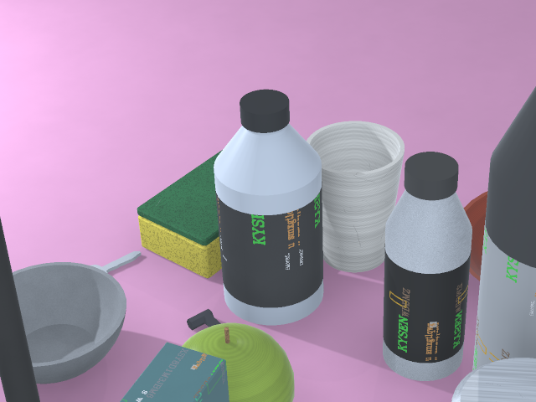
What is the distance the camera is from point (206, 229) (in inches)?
30.89

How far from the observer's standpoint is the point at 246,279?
737mm

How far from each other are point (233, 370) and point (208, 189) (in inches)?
8.64

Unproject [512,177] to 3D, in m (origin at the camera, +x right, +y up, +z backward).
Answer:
(0.115, 0.011, -0.543)

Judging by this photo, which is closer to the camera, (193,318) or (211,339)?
(211,339)

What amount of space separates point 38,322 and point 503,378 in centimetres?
33.4

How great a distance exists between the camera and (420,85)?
1003 mm

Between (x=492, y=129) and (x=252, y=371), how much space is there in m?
0.39

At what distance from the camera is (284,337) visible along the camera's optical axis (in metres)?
0.74

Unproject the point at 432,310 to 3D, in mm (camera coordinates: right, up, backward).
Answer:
(96, -64, -673)

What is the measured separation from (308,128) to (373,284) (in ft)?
0.68

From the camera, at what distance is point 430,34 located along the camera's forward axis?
108.0 centimetres

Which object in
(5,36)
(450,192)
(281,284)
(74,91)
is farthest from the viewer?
(5,36)

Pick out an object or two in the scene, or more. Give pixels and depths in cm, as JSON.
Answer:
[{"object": "bowl", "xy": [69, 316], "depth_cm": 75.8}, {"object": "cup", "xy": [357, 193], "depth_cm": 74.7}]

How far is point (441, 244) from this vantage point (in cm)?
64.9

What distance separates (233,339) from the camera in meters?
0.64

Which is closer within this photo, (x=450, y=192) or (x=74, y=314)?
(x=450, y=192)

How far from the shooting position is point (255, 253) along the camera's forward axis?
0.72 metres
